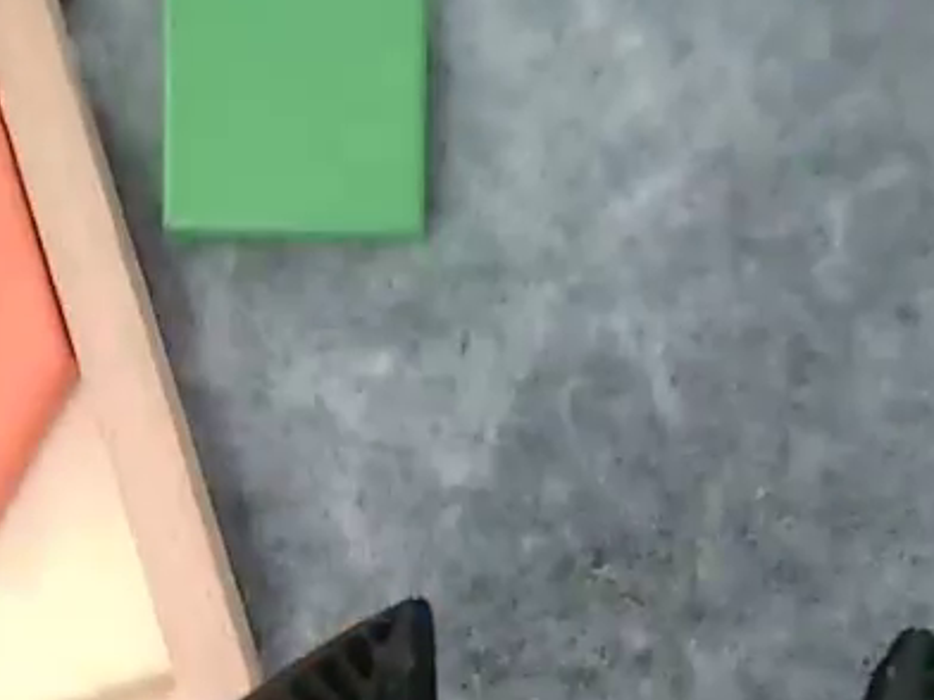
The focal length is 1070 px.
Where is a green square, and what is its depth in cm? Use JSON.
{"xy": [296, 101], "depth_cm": 14.7}
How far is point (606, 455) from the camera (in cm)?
15.8
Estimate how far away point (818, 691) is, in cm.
15.9
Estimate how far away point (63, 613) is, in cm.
14.9
